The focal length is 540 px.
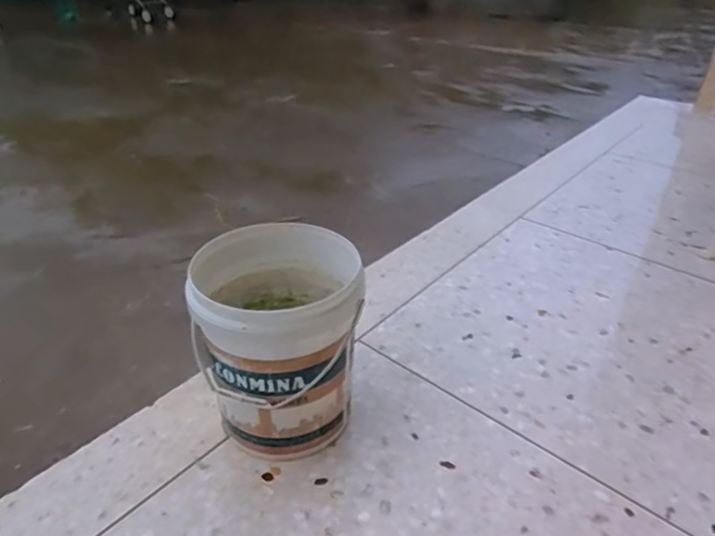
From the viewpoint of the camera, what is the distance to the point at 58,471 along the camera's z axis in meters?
1.009

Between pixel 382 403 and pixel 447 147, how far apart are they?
1.675 metres

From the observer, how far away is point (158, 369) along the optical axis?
1346 mm

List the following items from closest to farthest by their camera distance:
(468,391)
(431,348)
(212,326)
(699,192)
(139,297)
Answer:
(212,326) → (468,391) → (431,348) → (139,297) → (699,192)

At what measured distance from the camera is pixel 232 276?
3.422 feet

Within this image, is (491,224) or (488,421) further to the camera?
(491,224)

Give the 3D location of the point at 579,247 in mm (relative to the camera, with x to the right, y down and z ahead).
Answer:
(732, -67, 1767)

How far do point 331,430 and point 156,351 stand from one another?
0.581 metres

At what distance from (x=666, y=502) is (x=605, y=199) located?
141.4 centimetres

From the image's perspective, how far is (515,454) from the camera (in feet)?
3.425

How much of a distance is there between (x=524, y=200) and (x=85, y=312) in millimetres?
1561

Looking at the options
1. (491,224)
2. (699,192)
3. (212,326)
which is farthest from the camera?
(699,192)

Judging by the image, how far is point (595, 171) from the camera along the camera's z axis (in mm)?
2342

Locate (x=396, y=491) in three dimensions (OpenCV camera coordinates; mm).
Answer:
(70, 407, 973)

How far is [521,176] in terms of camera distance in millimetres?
2258

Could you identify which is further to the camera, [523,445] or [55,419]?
[55,419]

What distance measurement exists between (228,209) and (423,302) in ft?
3.208

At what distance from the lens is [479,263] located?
1656mm

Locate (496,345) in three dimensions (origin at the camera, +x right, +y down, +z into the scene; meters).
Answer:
(0.346, 0.192, 1.332)

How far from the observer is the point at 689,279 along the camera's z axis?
62.87 inches

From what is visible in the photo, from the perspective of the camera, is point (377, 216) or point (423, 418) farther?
point (377, 216)

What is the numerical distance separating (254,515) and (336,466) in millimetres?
172

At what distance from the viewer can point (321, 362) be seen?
92.7 centimetres
